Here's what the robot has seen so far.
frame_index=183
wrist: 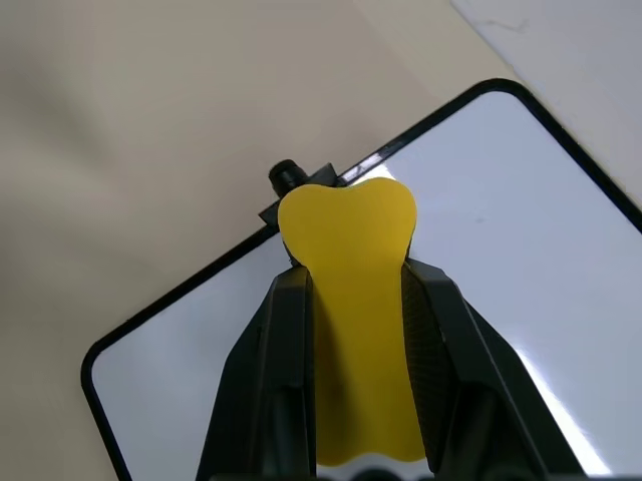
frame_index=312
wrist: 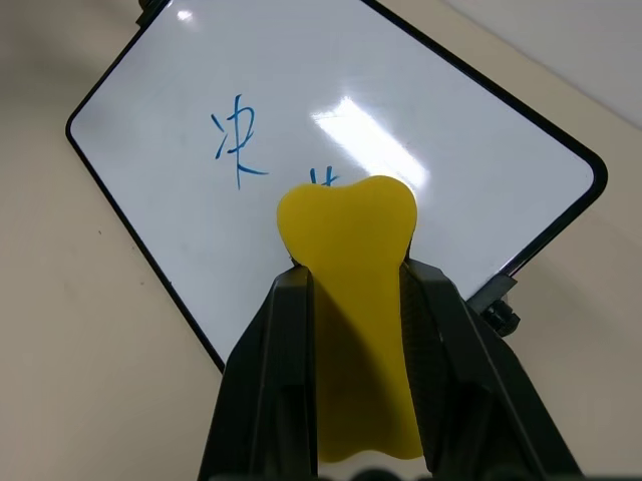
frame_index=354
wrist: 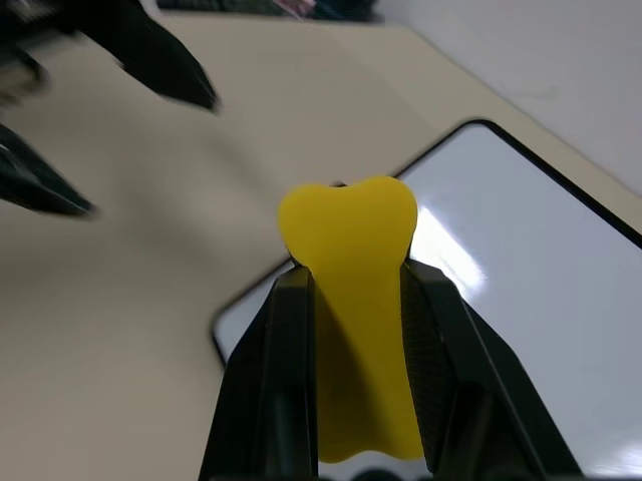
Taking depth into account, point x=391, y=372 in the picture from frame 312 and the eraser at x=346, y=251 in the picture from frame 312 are 31 millimeters apart.
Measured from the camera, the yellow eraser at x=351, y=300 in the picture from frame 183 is 95 millimeters away.
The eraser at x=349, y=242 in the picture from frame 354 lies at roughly 97 millimeters from the camera.
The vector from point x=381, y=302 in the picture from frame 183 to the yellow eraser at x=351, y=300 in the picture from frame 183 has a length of 7 millimeters.
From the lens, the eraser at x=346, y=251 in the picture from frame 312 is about 97 millimeters away.
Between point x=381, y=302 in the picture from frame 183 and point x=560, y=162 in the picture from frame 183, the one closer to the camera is point x=381, y=302 in the picture from frame 183.
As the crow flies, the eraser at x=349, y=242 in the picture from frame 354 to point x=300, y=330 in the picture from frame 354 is 34 millimeters.
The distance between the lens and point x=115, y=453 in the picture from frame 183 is 132 millimeters.
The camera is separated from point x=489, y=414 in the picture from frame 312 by 61 millimeters.
